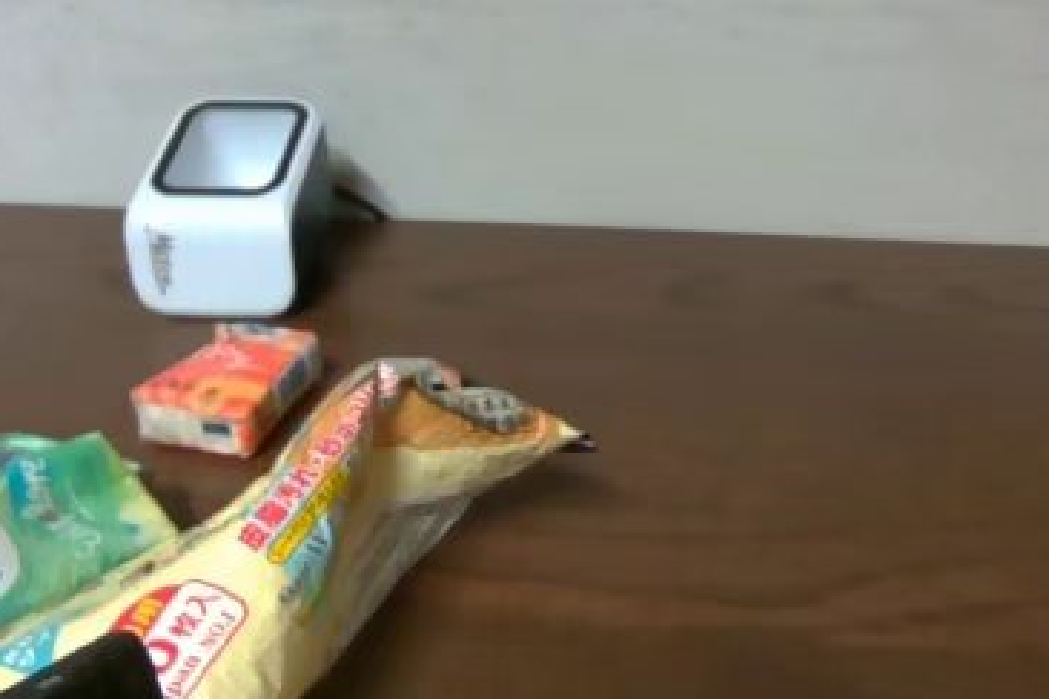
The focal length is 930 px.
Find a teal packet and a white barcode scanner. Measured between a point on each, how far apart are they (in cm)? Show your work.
Teal packet: pixel (10, 534), depth ≈ 28.5 cm
White barcode scanner: pixel (233, 196), depth ≈ 47.7 cm
Offset across the image ≈ 14.0 cm
Depth offset = 47.7 − 28.5 = 19.2 cm
Distance = √(offset across the image² + depth offset²) = √(14.0² + 19.2²) = 23.8 cm
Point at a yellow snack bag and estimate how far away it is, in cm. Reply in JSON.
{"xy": [245, 603], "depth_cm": 23.4}
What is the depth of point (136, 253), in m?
0.478
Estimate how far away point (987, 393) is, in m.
0.448
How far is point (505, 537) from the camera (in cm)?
35.6
